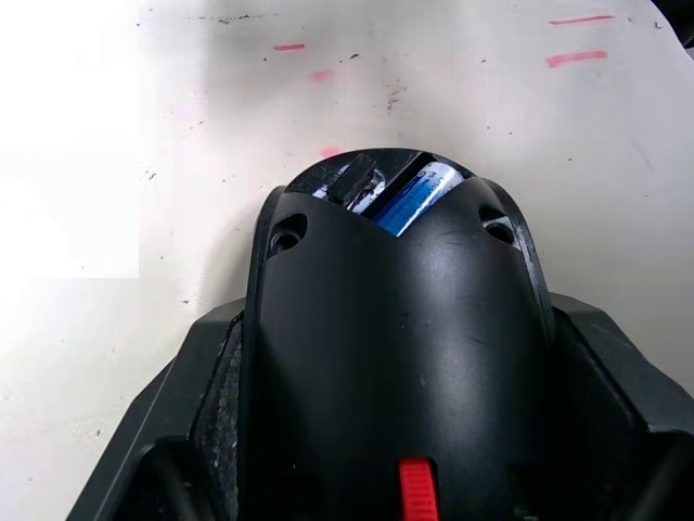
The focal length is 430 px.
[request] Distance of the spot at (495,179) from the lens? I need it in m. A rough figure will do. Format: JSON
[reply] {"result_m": 0.12}
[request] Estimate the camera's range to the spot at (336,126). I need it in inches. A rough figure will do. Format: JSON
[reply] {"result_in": 5}
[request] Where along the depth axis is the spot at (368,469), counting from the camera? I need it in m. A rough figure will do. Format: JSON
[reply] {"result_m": 0.07}
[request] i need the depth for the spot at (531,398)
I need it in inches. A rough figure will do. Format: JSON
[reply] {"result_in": 3}
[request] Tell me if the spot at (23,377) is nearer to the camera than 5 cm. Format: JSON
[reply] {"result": false}
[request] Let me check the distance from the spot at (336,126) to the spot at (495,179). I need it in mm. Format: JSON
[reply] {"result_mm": 50}
